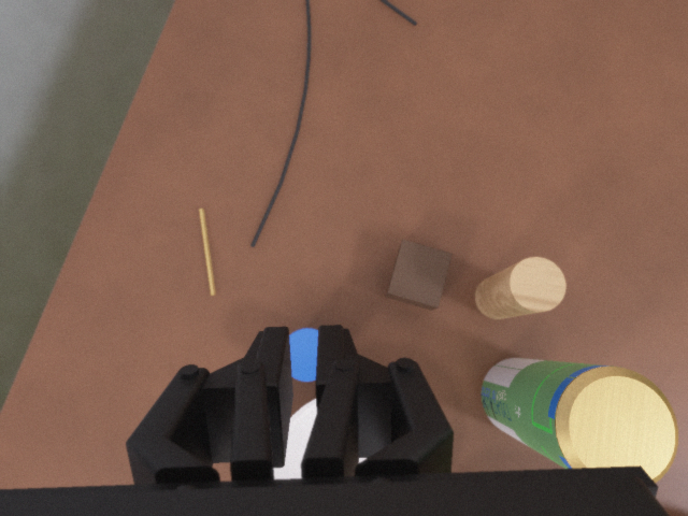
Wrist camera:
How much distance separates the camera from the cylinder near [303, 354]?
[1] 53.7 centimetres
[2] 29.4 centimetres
[2] 29.4 centimetres
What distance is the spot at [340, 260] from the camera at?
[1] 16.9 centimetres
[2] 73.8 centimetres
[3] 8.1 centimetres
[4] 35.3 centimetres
[4] 35.3 centimetres
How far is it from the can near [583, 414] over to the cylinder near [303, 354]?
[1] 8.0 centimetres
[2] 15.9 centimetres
[2] 15.9 centimetres
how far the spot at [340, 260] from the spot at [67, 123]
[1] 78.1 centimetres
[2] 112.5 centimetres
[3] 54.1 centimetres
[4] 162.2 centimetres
[3] 54.1 centimetres
